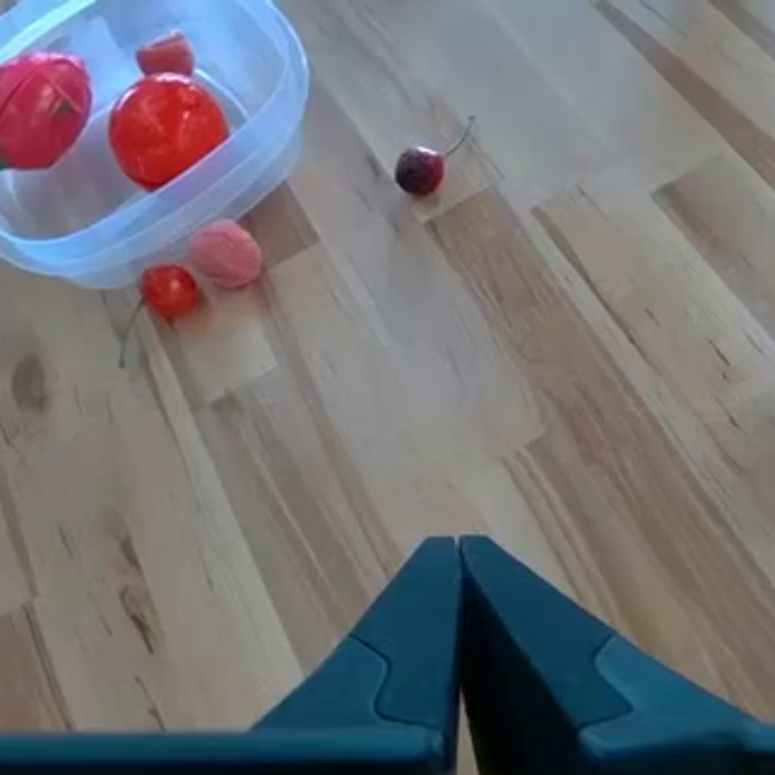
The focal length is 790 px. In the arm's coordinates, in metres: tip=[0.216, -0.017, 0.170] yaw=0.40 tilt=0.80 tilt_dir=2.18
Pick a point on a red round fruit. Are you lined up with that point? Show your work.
Red round fruit: pixel (169, 128)
Spot straight below the gripper: (528, 702)
Offset right in the picture ≈ -0.147 m
Offset up in the picture ≈ 0.258 m
Picture right, in the arm's axes = (cos(yaw), sin(yaw)) = (cos(0.40), sin(0.40)) = (0.921, 0.389)
Picture up, in the arm's axes = (-sin(yaw), cos(yaw)) = (-0.389, 0.921)
Move = offset right * picture right + offset up * picture up = -0.147 * (0.921, 0.389) + 0.258 * (-0.389, 0.921) = (-0.236, 0.180) m
New position = tip + move = (0.216, -0.017) + (-0.236, 0.180) = (-0.020, 0.163) m
Length of the move = sqrt((-0.236)^2 + 0.180^2) = 0.297 m
Lined up (within 0.02 m)? 0.297 >= 0.02, so no
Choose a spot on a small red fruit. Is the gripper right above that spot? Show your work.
Small red fruit: pixel (419, 164)
Spot straight below the gripper: (528, 702)
Offset right in the picture ≈ -0.032 m
Offset up in the picture ≈ 0.239 m
Picture right, in the arm's axes = (cos(yaw), sin(yaw)) = (cos(0.40), sin(0.40)) = (0.921, 0.389)
Picture up, in the arm's axes = (-sin(yaw), cos(yaw)) = (-0.389, 0.921)
Move = offset right * picture right + offset up * picture up = -0.032 * (0.921, 0.389) + 0.239 * (-0.389, 0.921) = (-0.122, 0.208) m
New position = tip + move = (0.216, -0.017) + (-0.122, 0.208) = (0.094, 0.191) m
Length of the move = sqrt((-0.122)^2 + 0.208^2) = 0.241 m
Lined up (within 0.02 m)? 0.241 >= 0.02, so no
